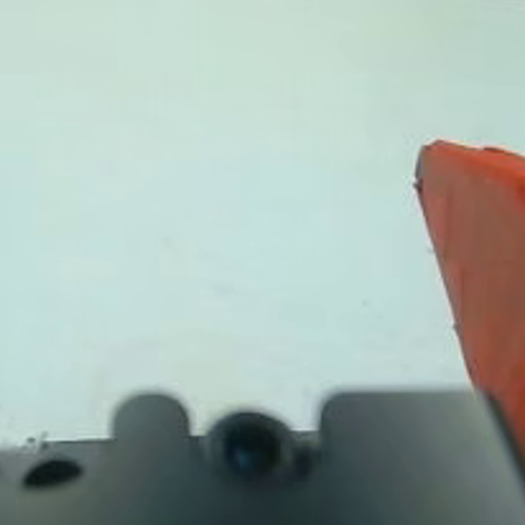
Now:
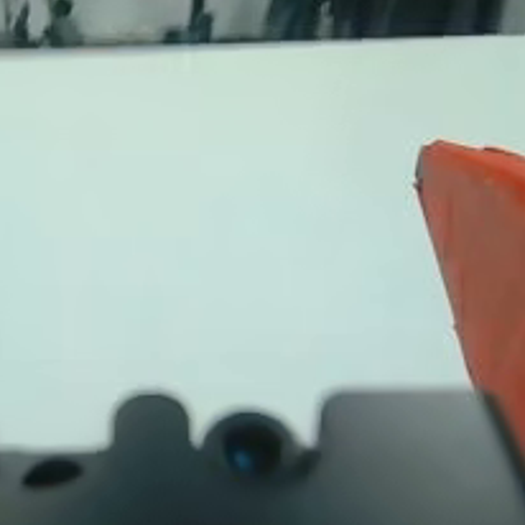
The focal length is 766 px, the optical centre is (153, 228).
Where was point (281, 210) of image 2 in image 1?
[317, 160]
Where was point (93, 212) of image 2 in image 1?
[123, 148]
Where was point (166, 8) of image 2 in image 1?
out of view
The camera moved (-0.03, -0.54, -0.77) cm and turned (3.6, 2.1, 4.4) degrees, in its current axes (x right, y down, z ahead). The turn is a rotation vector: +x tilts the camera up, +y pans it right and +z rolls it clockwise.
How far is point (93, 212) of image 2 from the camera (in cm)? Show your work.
In image 1: (123, 148)
Lens distortion: small
Without the rotation = (123, 148) rotated by (-3.6, -2.1, -4.4) degrees = (91, 200)
Disparity in y = 200 - 212 = -12 px
Pixels from centre = 200 - 228 = -28 px
Depth = (focal length * move down - pixels from centre * move ahead) / disparity = (766 * (-0.54) - (-28) * (-0.77)) / (-12) = (-413.64 - 21.56) / (-12) = -435.2 / (-12) = 36.3 cm
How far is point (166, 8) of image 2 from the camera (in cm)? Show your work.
In image 1: out of view, so can't triangulate
Estimated depth: about 321.7 cm
